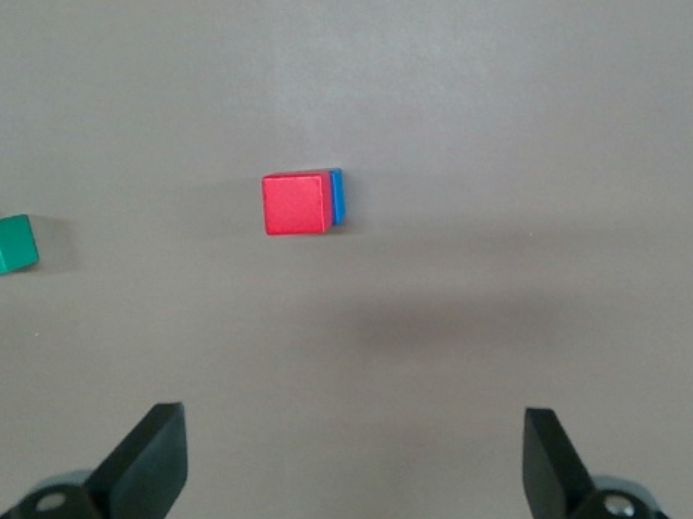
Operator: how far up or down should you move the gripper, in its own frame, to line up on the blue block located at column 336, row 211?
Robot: Up by 17 mm.
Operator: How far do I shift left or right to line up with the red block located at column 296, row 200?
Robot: Left by 69 mm.
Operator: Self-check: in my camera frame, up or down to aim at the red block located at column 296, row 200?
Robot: Up.
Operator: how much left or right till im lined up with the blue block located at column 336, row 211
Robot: Left by 41 mm.
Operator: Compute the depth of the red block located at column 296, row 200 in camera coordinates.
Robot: 470 mm.
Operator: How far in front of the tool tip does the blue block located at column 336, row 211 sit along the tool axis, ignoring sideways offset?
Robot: 364 mm.
